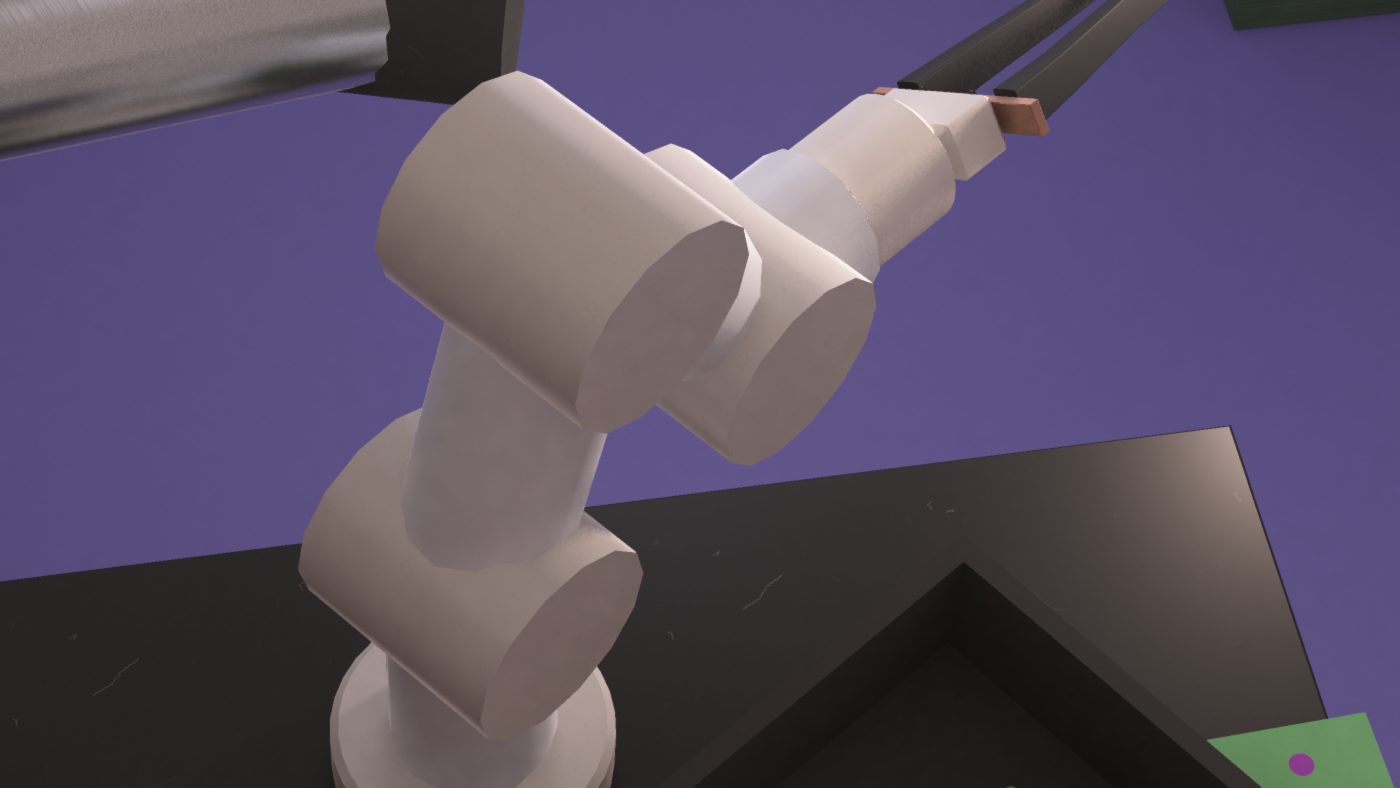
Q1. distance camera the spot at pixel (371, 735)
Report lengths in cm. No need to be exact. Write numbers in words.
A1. One hundred fifty-seven centimetres.

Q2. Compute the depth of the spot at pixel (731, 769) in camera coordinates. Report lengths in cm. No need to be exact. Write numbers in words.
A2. One hundred fifty-three centimetres.

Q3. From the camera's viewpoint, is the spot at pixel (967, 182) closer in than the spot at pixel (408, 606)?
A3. No.

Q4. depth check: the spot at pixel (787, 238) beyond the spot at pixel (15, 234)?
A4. No.

